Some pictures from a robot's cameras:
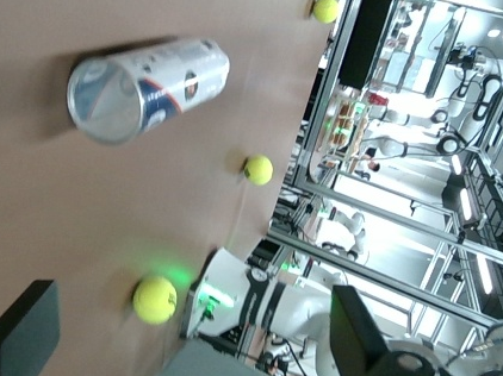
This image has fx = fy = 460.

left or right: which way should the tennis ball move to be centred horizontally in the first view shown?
Right
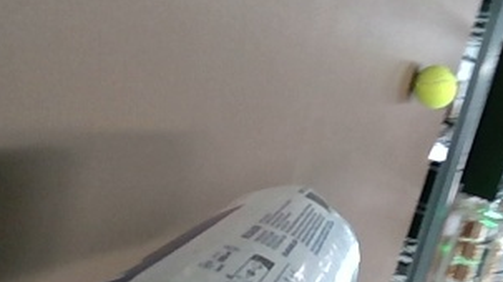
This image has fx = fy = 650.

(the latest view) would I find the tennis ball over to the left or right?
Right
